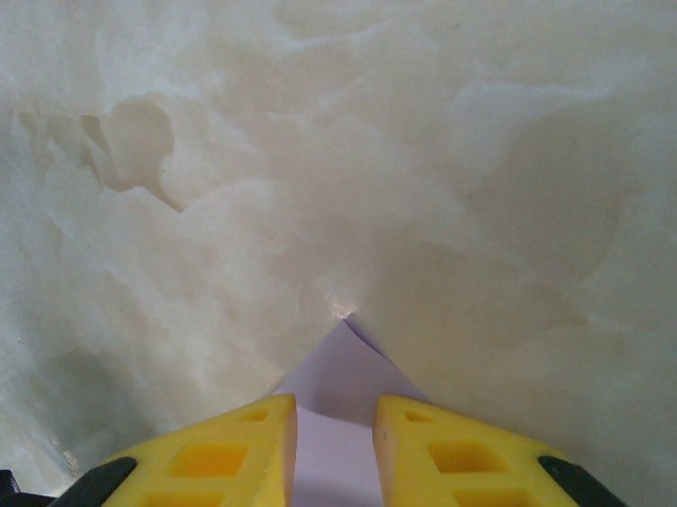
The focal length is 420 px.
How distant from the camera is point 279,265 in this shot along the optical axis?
0.097 meters

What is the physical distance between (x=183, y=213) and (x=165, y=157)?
0.59 inches

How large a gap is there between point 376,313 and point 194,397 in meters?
0.073

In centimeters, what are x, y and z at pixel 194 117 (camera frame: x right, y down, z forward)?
(-3.5, -3.4, 9.9)

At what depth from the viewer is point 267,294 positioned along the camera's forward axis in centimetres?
10.1

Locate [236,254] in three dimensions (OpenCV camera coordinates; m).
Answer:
(-0.025, -0.001, 0.103)

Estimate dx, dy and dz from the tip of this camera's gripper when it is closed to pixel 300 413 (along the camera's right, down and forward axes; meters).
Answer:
(-0.010, 0.004, 0.012)

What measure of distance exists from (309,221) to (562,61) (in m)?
0.053

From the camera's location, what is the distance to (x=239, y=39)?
0.286ft

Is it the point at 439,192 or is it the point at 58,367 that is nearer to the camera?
the point at 439,192

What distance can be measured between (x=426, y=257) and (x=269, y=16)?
5.7 cm

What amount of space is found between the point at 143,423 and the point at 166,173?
0.093 m

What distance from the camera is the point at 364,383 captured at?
9.3cm

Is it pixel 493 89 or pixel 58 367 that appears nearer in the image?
pixel 493 89

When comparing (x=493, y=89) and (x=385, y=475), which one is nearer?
(x=493, y=89)

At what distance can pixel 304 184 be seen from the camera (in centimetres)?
8.8

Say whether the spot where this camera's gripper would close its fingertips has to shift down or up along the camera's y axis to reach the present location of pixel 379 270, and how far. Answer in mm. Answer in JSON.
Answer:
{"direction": "up", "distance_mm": 33}

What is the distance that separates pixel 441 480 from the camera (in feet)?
0.191

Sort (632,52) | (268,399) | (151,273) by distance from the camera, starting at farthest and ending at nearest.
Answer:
1. (151,273)
2. (268,399)
3. (632,52)

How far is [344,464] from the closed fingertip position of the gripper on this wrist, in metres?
0.018

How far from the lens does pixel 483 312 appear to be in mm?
75

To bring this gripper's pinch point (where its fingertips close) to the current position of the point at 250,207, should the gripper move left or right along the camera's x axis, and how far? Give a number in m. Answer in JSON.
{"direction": "left", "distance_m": 0.021}

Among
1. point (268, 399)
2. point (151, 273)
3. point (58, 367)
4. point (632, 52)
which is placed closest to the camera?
point (632, 52)

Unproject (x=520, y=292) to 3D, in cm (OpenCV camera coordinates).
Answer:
(3.1, 0.6, 7.1)

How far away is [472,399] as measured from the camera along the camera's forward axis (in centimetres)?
8.1

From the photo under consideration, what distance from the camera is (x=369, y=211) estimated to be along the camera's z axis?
3.23 inches

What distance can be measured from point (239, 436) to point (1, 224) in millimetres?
159
